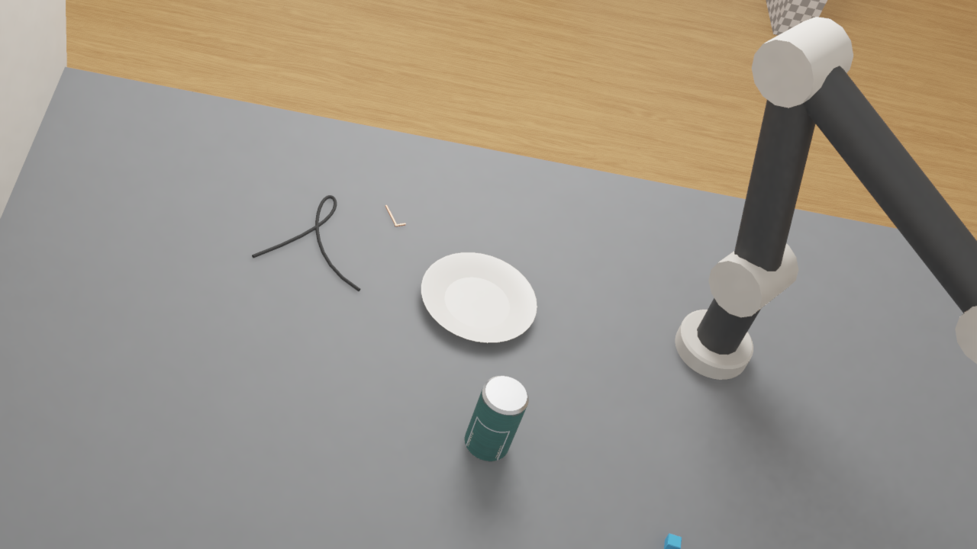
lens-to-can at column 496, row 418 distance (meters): 1.7
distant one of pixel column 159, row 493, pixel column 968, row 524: pixel column 968, row 524
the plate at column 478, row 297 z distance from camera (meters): 2.0
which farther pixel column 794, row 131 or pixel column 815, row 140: pixel column 815, row 140
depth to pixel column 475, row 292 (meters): 2.0
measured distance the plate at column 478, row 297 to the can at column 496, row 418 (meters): 0.3
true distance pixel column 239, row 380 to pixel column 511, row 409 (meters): 0.4
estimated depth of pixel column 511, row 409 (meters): 1.7
